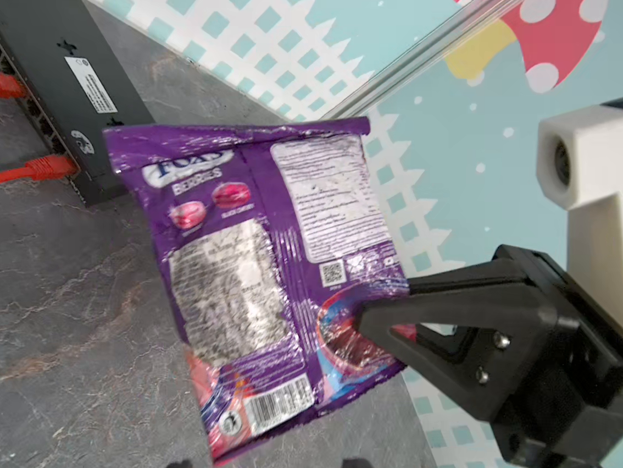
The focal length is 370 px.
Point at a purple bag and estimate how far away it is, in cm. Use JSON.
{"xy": [272, 240], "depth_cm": 17.4}
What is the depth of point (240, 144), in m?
0.181
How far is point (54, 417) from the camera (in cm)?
21.3
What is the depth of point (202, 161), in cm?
17.7
